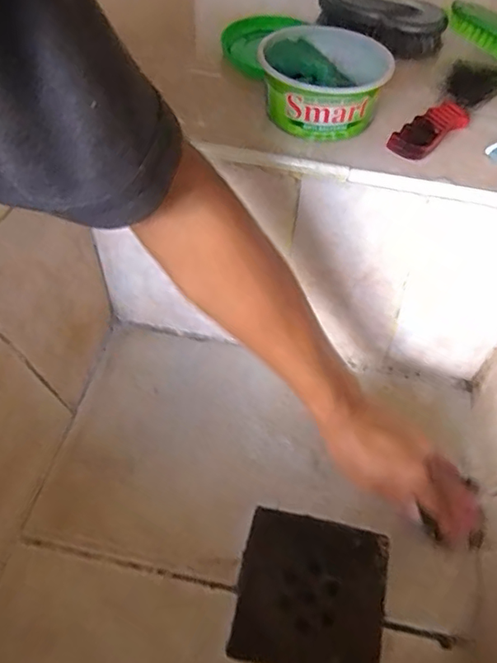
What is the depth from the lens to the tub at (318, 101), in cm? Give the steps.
Edge pixels: (259, 62), (395, 62)
Actual span parallel to the image plane ~ 11.7 cm
Span in pixels = 395 - 259 = 136 px
Focal length ~ 520 px
Distance = focal length * actual span / span in pixels = 520 * 11.7 / 136 = 44.7 cm
